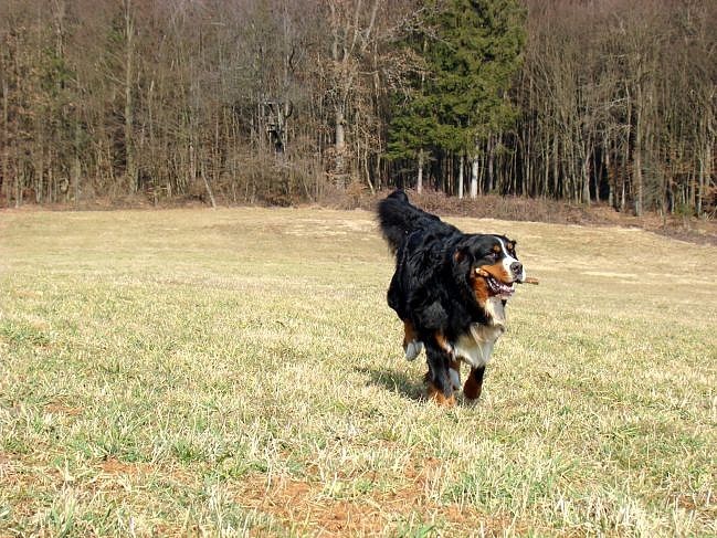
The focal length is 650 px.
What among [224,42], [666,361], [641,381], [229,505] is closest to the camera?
[229,505]

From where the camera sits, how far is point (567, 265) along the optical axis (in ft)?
97.8

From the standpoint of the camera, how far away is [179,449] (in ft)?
10.6

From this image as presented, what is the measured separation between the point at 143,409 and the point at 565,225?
35.6m

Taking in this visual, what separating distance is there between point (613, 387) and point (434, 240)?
2348 millimetres

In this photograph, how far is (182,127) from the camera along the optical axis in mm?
43772

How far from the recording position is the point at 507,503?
9.63 ft

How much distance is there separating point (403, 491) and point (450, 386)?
211 cm

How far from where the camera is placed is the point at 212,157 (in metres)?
44.9

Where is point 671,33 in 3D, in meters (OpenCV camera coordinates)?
(19.61, -14.76, 40.89)

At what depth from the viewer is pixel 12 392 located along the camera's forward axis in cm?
424

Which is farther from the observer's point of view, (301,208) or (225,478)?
(301,208)

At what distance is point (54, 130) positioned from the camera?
42.1m

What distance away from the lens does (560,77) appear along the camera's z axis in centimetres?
4339

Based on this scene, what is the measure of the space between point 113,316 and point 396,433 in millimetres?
5862

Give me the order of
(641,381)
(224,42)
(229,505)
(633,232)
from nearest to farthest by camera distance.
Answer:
(229,505) → (641,381) → (633,232) → (224,42)

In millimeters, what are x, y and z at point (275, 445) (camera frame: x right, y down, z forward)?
(-433, 924, 3408)

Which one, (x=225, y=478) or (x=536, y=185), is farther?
(x=536, y=185)

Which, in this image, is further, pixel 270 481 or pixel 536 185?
pixel 536 185

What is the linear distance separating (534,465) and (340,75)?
137 feet

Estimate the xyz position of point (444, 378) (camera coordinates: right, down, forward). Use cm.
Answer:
(67, 85, 508)

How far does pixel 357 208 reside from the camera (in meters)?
40.5

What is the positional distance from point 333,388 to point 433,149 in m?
45.4
